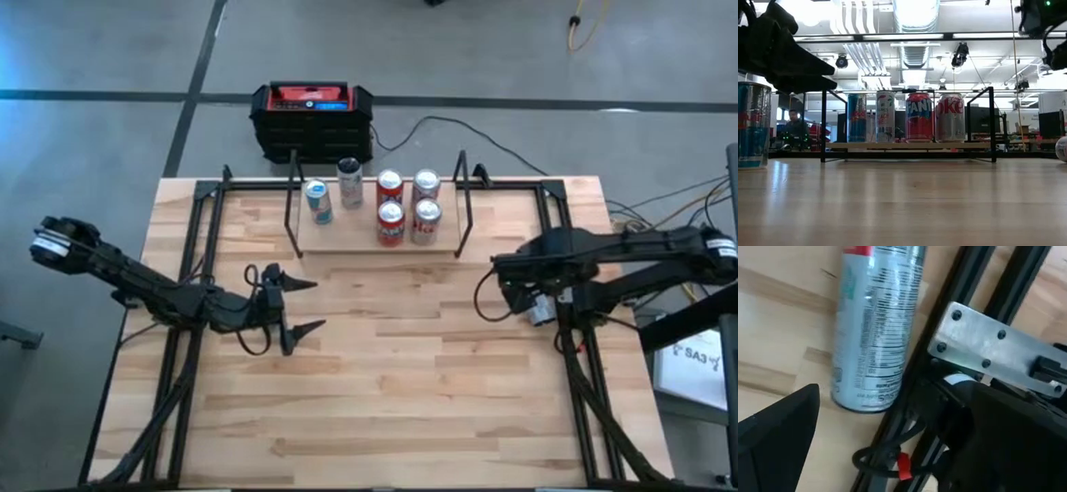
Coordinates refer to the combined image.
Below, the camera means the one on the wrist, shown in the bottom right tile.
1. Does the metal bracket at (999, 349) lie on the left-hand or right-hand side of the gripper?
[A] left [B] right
B
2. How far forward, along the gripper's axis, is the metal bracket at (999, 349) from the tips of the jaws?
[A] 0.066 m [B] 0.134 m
B
